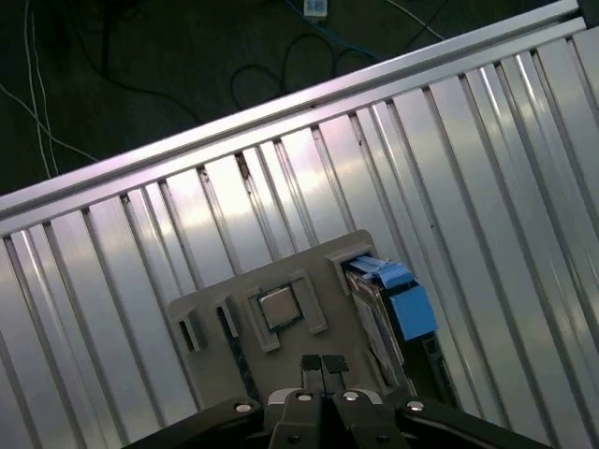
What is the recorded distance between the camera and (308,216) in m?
0.369

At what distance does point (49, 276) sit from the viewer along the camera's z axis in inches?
14.13

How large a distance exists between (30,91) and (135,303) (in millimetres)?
1213

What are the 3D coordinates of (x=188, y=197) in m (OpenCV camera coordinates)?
(-0.107, -0.030, 0.365)

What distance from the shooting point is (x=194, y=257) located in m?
0.364

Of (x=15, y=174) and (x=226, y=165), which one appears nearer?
(x=226, y=165)

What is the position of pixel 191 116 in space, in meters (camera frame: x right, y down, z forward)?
(-0.344, -0.366, 1.205)

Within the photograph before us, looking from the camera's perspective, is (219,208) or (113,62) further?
(113,62)

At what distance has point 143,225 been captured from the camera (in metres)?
0.364

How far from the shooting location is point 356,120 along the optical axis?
37.8cm

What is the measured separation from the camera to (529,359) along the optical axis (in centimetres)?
37.0

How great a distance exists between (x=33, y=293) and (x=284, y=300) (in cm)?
24.5

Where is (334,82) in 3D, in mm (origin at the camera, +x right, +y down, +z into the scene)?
(37, -146, 370)

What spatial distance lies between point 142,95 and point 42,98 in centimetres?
32.7

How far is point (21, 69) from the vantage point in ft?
3.914

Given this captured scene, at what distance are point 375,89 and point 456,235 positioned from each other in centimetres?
16.7

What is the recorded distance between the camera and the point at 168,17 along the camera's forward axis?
3.929 ft

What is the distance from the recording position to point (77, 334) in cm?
35.9

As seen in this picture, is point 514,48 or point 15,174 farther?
point 15,174

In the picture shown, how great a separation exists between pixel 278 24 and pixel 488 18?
709 mm

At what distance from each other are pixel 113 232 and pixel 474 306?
364mm
